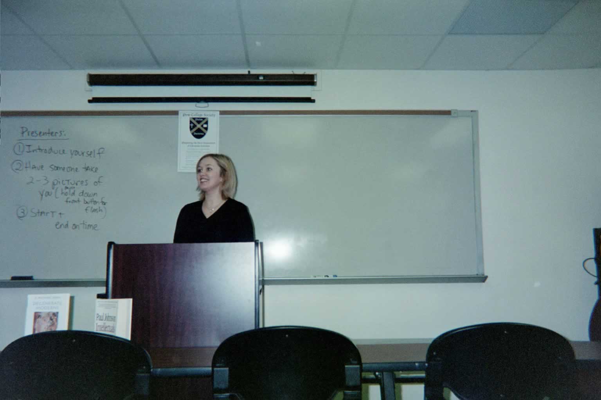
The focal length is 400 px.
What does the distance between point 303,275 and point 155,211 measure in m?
1.12

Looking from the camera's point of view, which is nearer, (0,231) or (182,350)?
(182,350)

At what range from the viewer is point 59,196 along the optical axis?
2.76 m

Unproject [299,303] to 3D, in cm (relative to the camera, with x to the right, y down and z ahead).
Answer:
(0, 72, 273)

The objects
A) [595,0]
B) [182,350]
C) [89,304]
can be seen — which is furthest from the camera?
[89,304]

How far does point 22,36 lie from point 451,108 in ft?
9.60

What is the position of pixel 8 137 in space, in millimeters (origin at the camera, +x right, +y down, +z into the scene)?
(-2071, -443, 2811)

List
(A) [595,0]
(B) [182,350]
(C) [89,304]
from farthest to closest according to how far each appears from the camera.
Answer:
1. (C) [89,304]
2. (A) [595,0]
3. (B) [182,350]

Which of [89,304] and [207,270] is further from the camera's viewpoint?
[89,304]

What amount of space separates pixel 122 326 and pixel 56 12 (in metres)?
1.91

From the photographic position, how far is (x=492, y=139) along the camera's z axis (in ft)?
9.63

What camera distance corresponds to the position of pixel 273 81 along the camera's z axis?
2.84m

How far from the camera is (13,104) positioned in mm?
2881

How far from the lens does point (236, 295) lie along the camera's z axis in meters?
1.43

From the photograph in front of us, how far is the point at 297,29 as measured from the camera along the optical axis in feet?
8.02

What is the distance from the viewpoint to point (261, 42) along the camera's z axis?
2.59 meters

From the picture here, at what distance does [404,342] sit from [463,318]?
1.41 m

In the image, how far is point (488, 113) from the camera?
9.71 feet

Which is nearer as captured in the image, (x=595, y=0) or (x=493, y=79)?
(x=595, y=0)

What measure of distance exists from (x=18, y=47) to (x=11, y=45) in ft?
0.14

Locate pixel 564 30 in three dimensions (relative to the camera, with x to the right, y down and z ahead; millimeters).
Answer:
(1672, -1076, 2512)

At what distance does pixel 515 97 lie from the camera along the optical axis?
9.80 feet

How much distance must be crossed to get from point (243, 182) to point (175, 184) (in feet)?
1.57
